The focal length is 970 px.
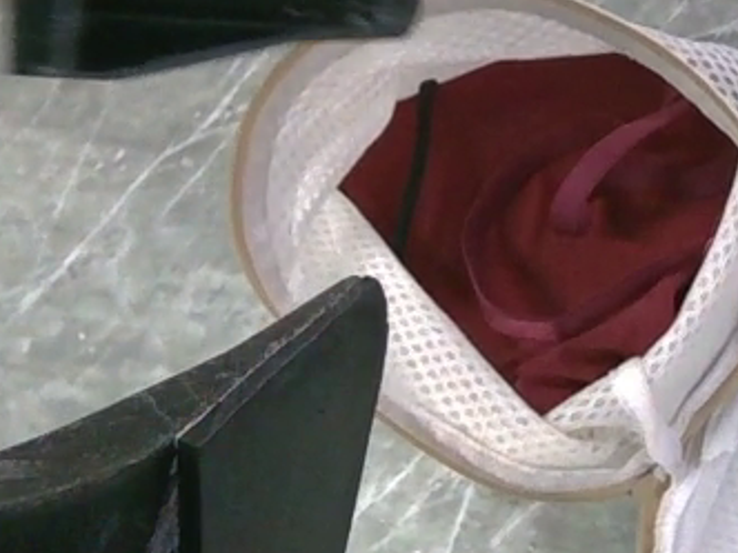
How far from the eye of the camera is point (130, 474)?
8.2 cm

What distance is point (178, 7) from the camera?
204 mm

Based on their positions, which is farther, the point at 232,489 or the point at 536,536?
the point at 536,536

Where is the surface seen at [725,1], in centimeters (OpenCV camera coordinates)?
(16.0, -12.5, 40.9)

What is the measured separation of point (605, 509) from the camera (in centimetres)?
35.8

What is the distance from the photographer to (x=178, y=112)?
1.817ft

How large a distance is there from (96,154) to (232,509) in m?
0.50

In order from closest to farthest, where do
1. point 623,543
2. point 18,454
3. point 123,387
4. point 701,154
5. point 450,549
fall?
point 18,454 → point 701,154 → point 623,543 → point 450,549 → point 123,387

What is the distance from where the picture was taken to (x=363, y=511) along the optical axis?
409 mm

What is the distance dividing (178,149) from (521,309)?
293 mm

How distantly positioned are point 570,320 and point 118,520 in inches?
8.90

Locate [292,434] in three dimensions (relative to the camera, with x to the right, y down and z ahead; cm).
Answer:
(-0.7, 1.7, 11.2)

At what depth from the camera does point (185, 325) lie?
0.49 meters

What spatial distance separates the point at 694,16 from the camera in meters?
0.41

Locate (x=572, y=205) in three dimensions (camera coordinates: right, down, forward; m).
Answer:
(0.062, -0.021, 0.291)

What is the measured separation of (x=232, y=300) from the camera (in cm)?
48.4

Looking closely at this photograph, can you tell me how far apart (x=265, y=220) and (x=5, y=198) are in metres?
0.33

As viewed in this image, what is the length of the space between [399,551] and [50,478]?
12.89 inches

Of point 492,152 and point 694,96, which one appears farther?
point 492,152

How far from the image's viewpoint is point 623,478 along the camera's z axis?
286 mm

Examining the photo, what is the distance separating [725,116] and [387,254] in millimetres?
117

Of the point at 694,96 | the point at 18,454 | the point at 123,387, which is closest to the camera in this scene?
the point at 18,454
